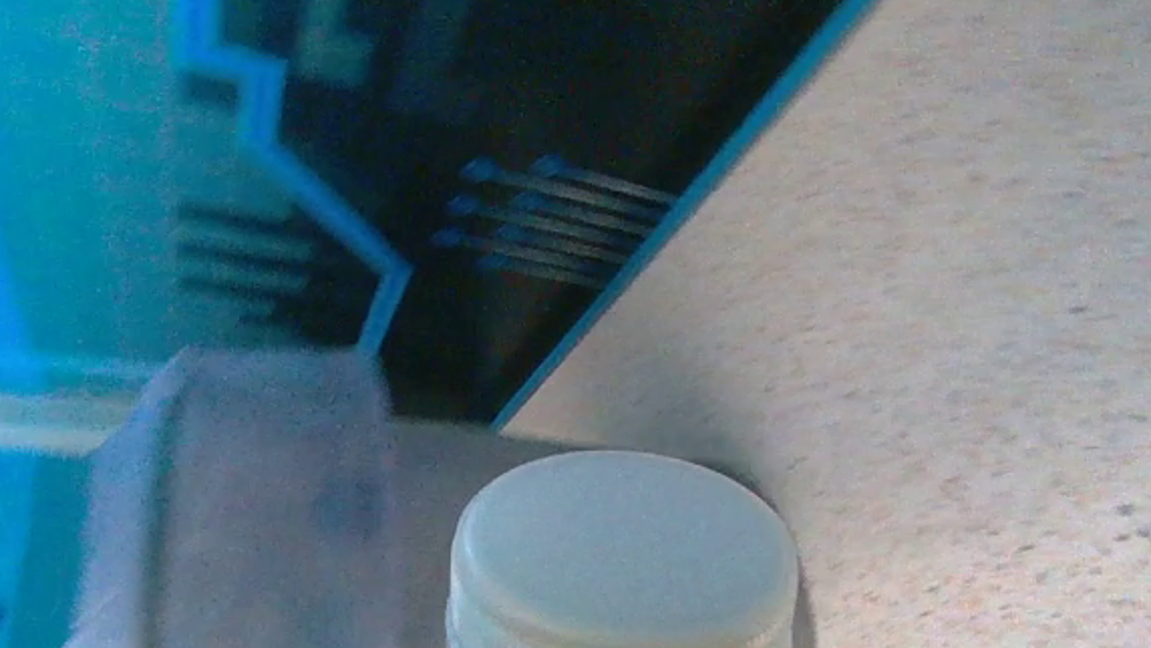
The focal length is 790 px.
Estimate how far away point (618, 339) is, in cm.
58.1
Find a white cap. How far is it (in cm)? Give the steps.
Position in the image: (622, 604)
Opposite edges: (450, 598), (789, 626)
Apparent size = √((789 - 450)² + (626 - 598)²) = 340 px
Real size ≈ 3.5 cm
Depth = focal length × real size / apparent size = 790 × 3.5 / 340 = 8.1 cm
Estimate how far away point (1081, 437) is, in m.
0.265
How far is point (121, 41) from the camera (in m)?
0.387
